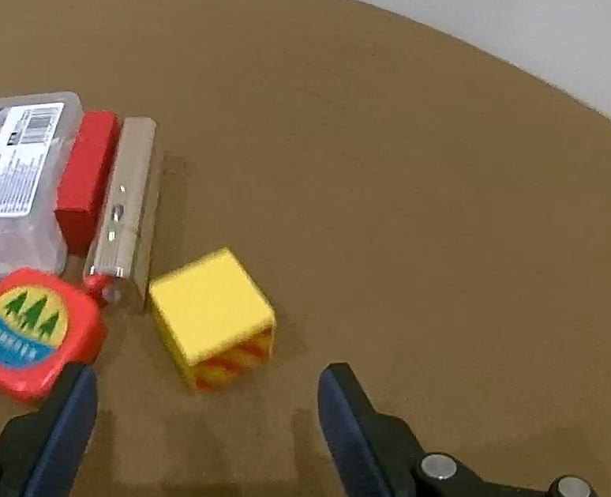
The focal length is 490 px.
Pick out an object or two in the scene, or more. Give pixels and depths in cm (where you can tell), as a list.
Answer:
- red block (88, 181): 17.1 cm
- yellow cube (209, 311): 14.9 cm
- metal bar (124, 208): 17.0 cm
- red tape measure (28, 330): 14.4 cm
- clear labelled plastic box (4, 185)

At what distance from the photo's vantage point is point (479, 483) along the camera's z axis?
3.06 inches

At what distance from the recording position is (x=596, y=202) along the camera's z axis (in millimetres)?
241

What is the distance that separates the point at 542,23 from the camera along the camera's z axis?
11.00 inches

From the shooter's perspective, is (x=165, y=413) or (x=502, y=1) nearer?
(x=165, y=413)

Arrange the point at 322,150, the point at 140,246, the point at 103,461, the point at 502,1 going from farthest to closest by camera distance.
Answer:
the point at 502,1, the point at 322,150, the point at 140,246, the point at 103,461

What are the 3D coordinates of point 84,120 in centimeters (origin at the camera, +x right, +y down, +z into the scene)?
(-9.4, -5.6, 19.0)

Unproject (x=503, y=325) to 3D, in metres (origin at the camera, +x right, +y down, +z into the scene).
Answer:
(0.083, 0.032, 0.190)

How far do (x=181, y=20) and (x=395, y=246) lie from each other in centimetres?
22.1

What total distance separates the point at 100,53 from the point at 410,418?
27.3 cm

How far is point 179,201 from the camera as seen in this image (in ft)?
0.686

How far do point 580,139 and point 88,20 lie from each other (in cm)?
34.9

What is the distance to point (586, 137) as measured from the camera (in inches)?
10.90

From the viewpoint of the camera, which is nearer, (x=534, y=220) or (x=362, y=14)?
(x=534, y=220)

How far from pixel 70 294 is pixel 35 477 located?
9.5cm

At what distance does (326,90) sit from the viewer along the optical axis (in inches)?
10.54

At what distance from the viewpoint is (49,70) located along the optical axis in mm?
261

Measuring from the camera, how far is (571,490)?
2.88 inches
